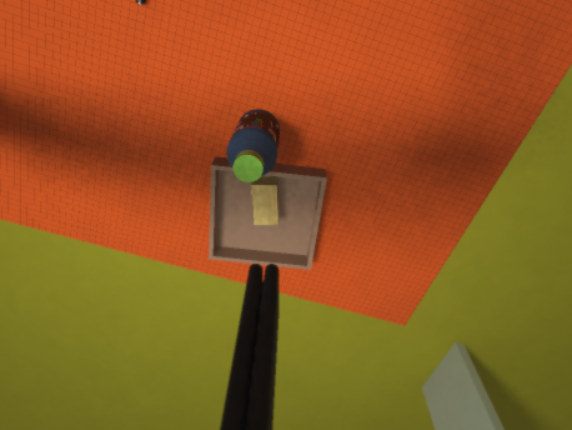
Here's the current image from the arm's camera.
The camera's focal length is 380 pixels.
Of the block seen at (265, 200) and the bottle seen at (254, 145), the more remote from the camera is the block.
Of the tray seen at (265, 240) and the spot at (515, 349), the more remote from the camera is the spot at (515, 349).
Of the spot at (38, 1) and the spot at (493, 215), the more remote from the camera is the spot at (493, 215).
